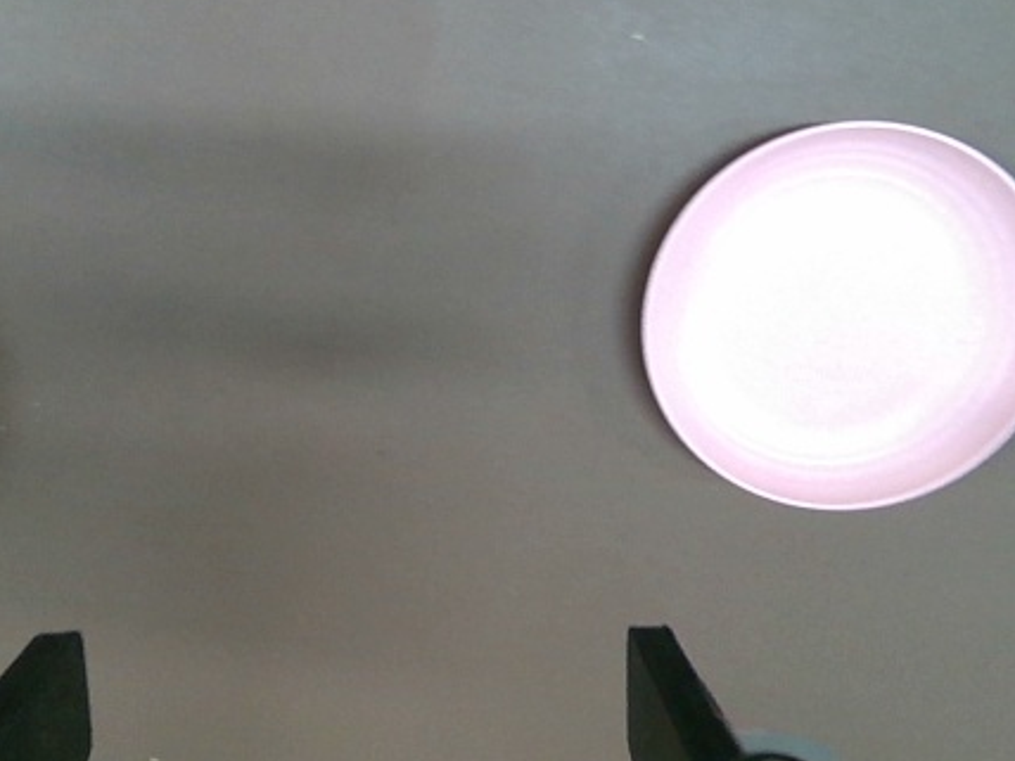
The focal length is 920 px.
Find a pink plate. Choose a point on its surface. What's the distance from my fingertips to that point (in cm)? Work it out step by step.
Where the fingertips would meet: at (357, 645), depth ~ 16.4 cm
Pink plate: at (857, 290), depth ~ 46.4 cm
Ahead = object depth - fingertip depth = 46.4 - 16.4 = 30.0 cm
Right of the fingertips ~ 23.3 cm
Down from the fingertips ~ -7.1 cm
Distance = sqrt(ahead**2 + right**2 + down**2) = sqrt(30.0**2 + 23.3**2 + (-7.1)**2) = 38.6 cm
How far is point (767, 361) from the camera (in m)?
0.477
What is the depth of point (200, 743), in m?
0.586
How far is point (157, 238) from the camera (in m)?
0.511
